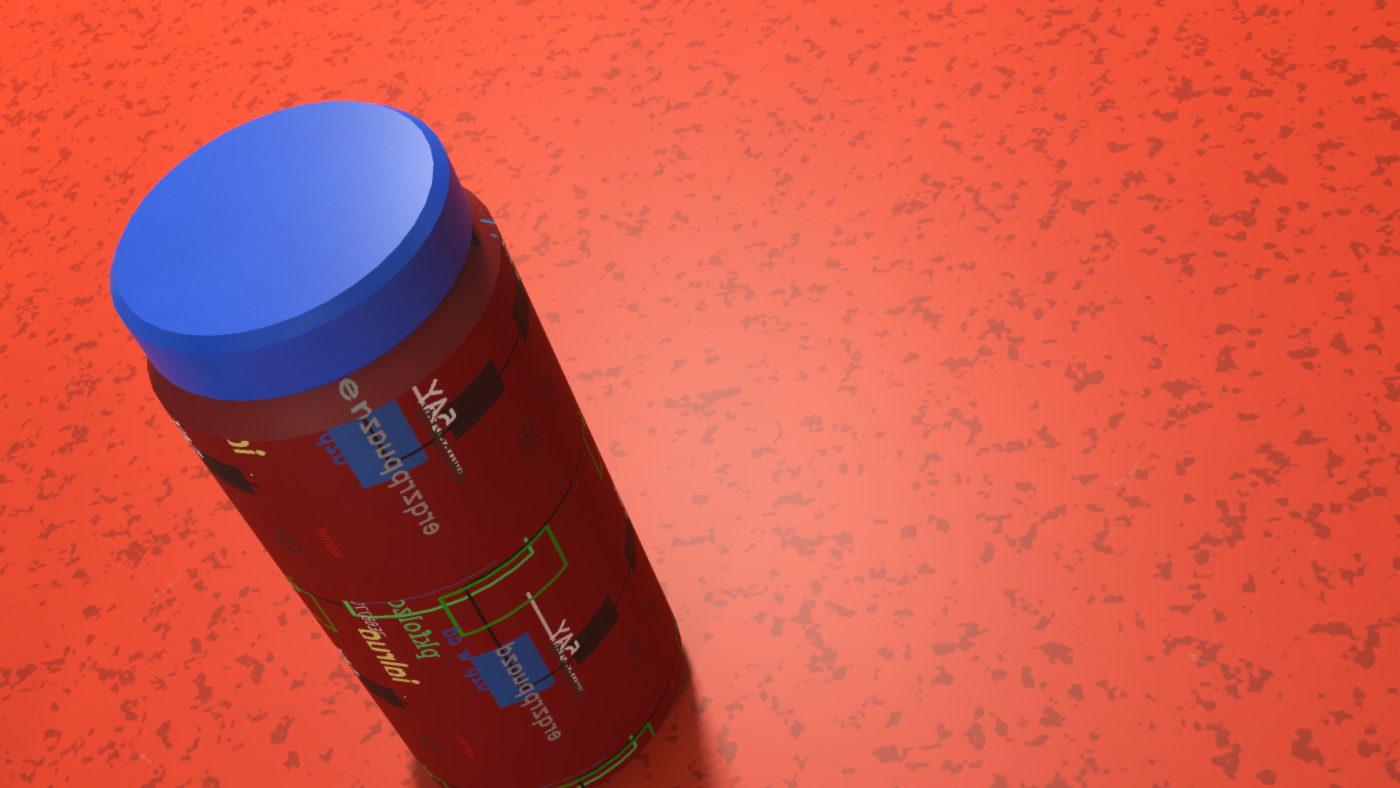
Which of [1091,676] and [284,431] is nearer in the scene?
[284,431]

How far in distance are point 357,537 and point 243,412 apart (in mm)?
31

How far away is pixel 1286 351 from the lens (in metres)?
0.401

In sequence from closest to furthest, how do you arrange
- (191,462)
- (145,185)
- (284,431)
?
(284,431)
(191,462)
(145,185)

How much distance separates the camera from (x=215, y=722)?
407 millimetres

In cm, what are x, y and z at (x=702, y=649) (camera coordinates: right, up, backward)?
(0.1, -5.7, -38.7)

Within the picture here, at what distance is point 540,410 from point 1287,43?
0.876 ft

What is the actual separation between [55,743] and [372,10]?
28.4 cm

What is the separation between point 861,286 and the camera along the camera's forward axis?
449mm

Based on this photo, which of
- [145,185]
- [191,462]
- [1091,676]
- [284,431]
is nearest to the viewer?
[284,431]

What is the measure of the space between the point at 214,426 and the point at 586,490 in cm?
7.3

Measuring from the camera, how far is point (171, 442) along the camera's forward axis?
0.476 m

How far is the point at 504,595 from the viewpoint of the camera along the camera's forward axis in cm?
31.5

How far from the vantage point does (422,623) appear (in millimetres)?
314

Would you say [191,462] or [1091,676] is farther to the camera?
[191,462]

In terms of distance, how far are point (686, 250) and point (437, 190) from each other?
0.660 feet

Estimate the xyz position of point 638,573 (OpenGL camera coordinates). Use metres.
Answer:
(-0.012, -0.036, -0.352)

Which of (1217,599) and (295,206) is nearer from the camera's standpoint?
(295,206)

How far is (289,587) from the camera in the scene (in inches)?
16.91

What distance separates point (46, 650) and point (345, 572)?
17.0cm

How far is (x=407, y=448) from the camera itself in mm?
284

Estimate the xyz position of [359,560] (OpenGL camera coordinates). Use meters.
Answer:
(-0.059, -0.029, -0.300)

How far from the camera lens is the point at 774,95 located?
511mm
